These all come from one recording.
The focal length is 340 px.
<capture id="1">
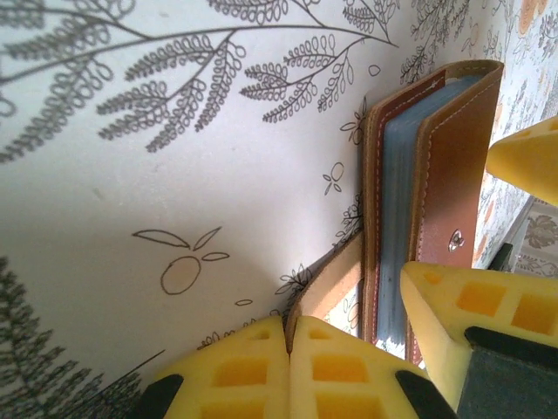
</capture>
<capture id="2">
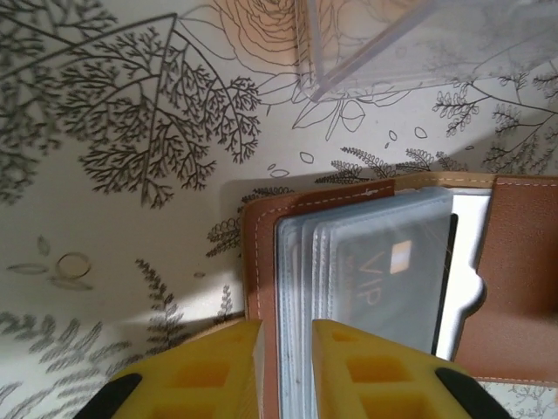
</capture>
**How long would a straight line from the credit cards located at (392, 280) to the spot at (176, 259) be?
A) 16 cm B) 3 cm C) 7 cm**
C) 7 cm

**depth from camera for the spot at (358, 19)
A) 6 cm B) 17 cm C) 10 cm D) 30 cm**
C) 10 cm

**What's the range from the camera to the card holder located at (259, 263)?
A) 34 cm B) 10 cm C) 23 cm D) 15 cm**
B) 10 cm

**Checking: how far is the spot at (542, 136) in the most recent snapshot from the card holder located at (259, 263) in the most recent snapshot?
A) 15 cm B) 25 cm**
A) 15 cm

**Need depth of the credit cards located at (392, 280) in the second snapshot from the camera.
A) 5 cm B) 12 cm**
B) 12 cm

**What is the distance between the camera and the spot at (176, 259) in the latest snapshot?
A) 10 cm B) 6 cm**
A) 10 cm

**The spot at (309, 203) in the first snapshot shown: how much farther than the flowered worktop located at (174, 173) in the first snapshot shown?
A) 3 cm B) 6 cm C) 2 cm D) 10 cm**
A) 3 cm

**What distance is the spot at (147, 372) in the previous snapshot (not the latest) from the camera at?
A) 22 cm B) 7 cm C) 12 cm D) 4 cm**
B) 7 cm

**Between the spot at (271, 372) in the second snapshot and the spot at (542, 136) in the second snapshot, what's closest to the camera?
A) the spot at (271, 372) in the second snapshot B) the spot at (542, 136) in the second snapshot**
A) the spot at (271, 372) in the second snapshot

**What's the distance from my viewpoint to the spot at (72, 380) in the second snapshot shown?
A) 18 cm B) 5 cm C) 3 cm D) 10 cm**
D) 10 cm

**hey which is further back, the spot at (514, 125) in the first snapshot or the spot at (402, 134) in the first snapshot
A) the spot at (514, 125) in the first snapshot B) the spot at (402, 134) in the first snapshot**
A) the spot at (514, 125) in the first snapshot

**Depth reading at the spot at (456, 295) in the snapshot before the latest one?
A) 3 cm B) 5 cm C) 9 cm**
C) 9 cm

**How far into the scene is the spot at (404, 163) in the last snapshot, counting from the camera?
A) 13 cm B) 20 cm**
A) 13 cm

